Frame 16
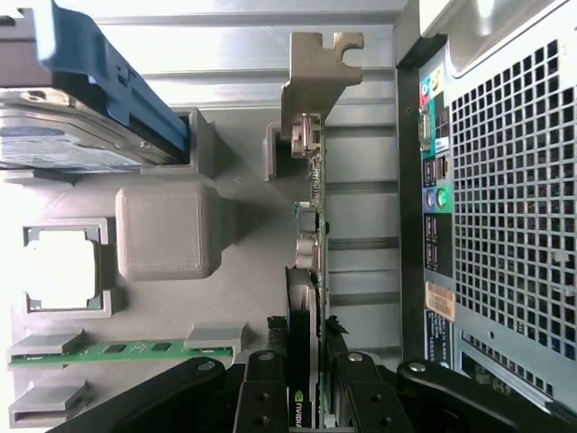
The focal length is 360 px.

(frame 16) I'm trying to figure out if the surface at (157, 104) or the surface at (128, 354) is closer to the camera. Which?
The surface at (157, 104).
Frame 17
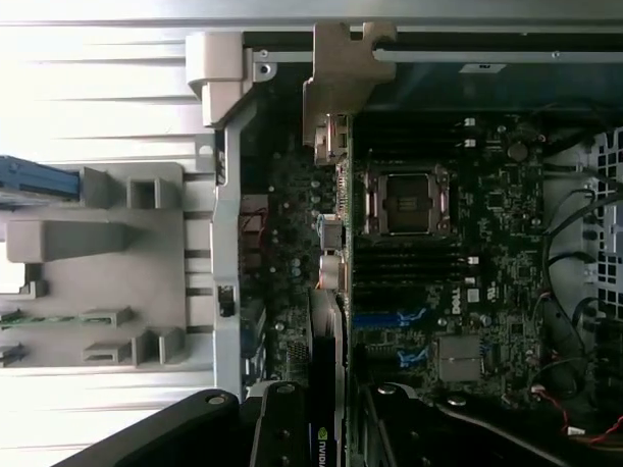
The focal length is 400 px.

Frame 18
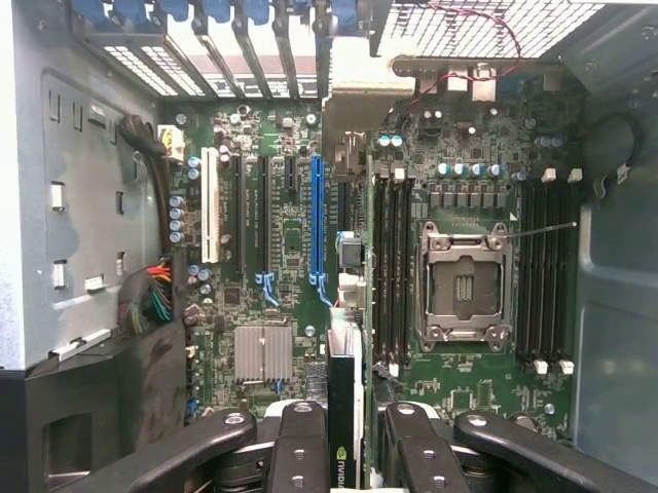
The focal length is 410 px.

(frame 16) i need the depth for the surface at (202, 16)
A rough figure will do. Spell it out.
Twenty-five centimetres.
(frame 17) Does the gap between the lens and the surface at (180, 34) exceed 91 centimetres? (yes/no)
No.
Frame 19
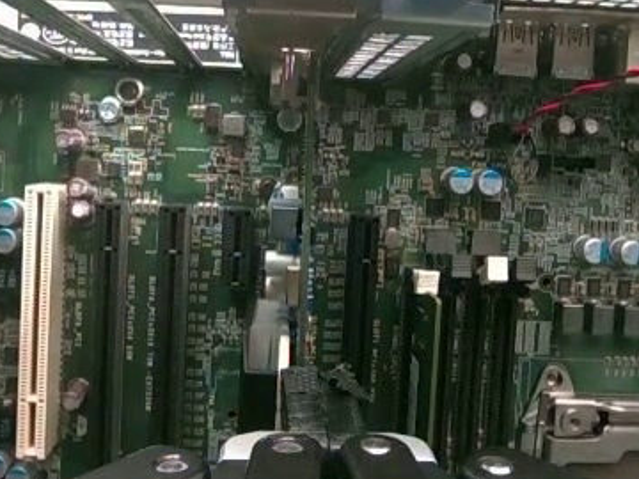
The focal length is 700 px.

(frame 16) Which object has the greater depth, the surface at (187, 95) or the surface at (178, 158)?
The surface at (187, 95).
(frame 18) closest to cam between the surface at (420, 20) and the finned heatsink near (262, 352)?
The surface at (420, 20).
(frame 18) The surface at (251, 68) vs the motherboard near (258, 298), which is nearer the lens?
The surface at (251, 68).
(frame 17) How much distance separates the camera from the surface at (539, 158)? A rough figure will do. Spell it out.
Forty-one centimetres.
